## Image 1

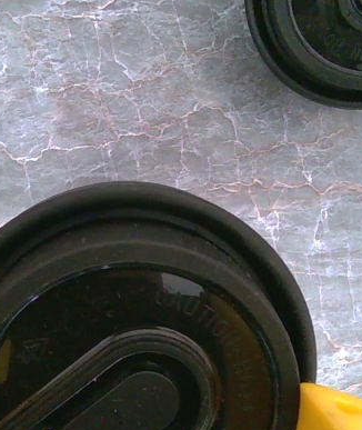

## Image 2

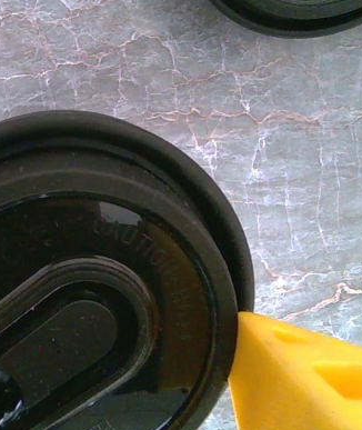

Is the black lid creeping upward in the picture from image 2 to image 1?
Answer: no
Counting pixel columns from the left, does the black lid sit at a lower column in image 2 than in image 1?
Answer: yes
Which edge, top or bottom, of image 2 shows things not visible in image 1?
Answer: bottom
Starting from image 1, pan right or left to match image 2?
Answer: right
